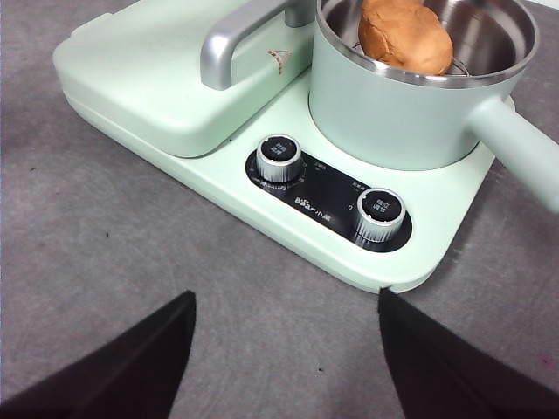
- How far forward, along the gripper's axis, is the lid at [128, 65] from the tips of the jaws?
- 23.2 cm
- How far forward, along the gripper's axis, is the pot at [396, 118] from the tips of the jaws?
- 17.1 cm
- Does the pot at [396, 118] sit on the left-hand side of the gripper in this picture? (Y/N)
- N
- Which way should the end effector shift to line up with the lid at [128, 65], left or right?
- Left
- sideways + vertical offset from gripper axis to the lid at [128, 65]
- 12.6 cm to the left and 6.5 cm up
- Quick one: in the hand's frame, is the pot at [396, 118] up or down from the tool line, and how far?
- 3.2 cm up
